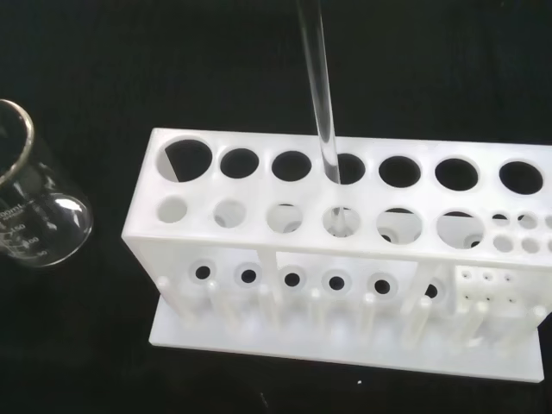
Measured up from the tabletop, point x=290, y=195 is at 8.8 centimetres.
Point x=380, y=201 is 8.8 centimetres above the tabletop.
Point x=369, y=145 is 8.8 centimetres above the tabletop.
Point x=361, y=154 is 8.8 centimetres above the tabletop.
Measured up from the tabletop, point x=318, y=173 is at 8.8 centimetres.
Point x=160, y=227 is 8.9 centimetres above the tabletop.
